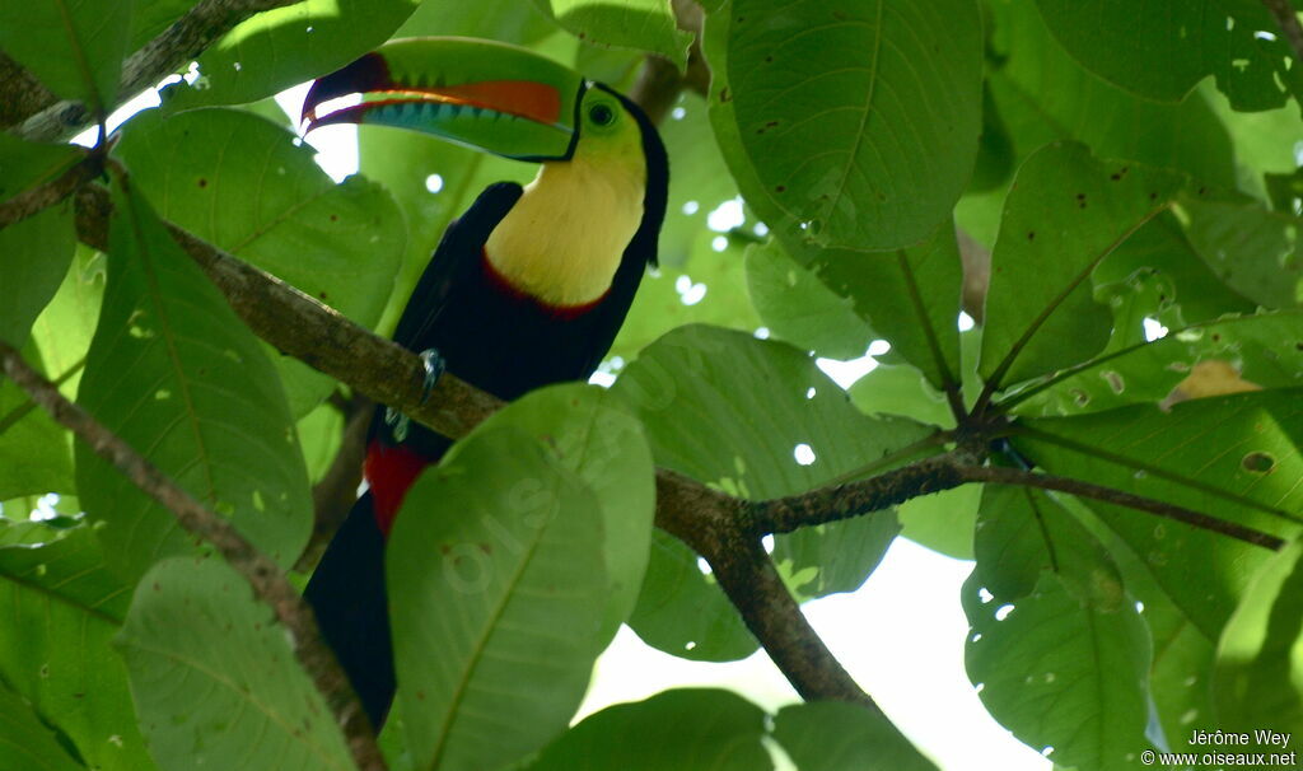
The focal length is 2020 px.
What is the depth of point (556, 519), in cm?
71.2
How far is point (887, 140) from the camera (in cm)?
85.7
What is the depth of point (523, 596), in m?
0.72
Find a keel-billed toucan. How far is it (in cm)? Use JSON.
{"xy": [491, 272], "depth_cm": 118.5}
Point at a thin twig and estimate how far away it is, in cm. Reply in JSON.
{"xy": [954, 477], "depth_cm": 88.1}
